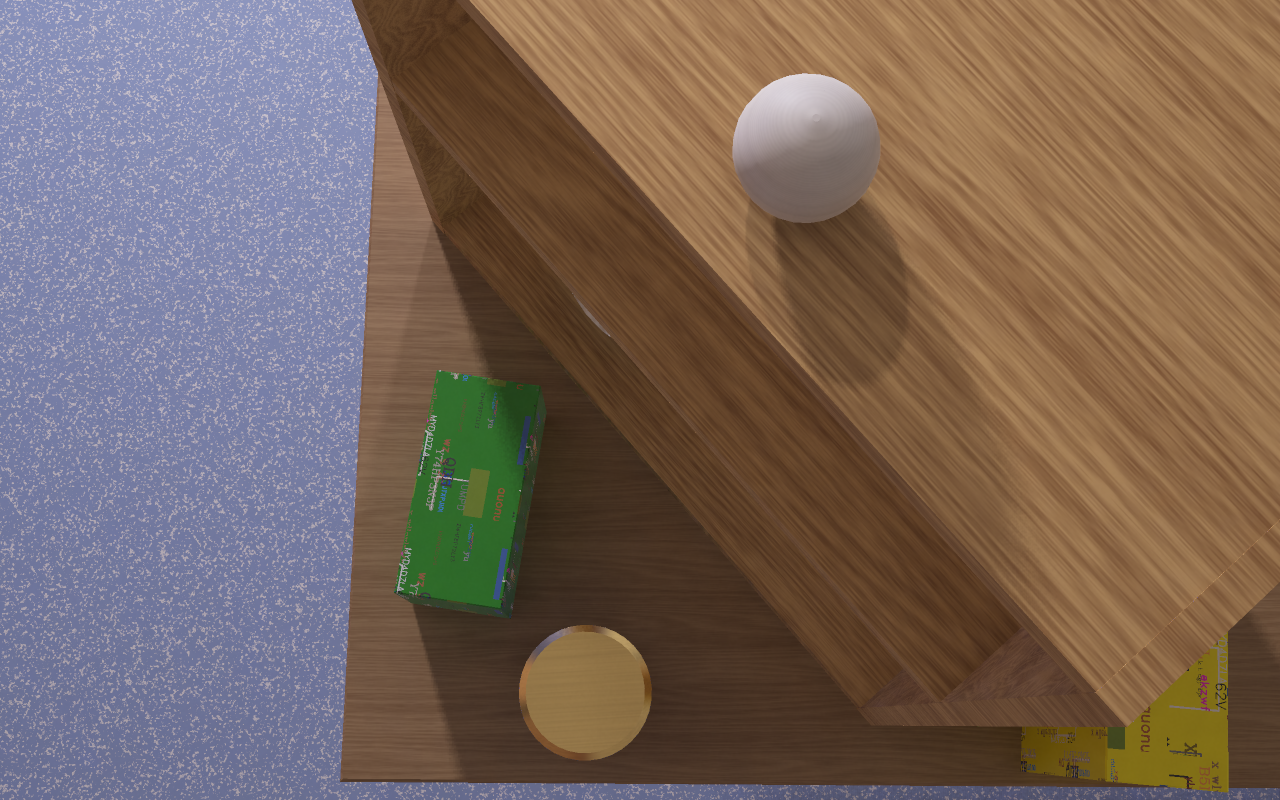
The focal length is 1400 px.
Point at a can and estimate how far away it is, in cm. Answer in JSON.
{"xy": [585, 692], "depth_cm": 77.6}
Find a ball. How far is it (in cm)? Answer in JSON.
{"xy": [806, 148], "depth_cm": 43.3}
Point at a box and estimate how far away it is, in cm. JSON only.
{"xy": [472, 495], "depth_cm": 83.5}
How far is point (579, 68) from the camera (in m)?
0.488
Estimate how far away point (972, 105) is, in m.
0.487
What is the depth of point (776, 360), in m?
0.692
